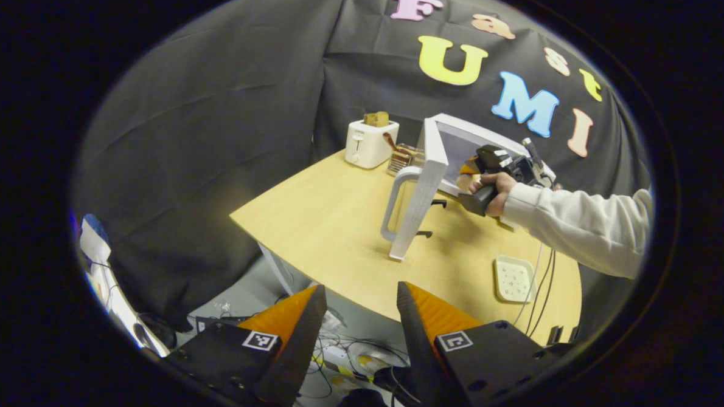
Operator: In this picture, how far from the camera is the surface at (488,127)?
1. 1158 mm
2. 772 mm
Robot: 2. 772 mm
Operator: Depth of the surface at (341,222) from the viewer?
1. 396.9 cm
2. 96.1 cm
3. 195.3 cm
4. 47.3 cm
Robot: 4. 47.3 cm
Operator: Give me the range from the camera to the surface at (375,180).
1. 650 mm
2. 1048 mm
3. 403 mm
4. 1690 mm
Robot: 1. 650 mm
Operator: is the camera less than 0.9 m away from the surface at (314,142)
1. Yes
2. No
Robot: 2. No
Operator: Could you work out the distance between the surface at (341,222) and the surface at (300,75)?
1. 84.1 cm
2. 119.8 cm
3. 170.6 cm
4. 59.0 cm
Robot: 1. 84.1 cm
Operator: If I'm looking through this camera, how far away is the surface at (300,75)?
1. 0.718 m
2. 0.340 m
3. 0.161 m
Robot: 1. 0.718 m
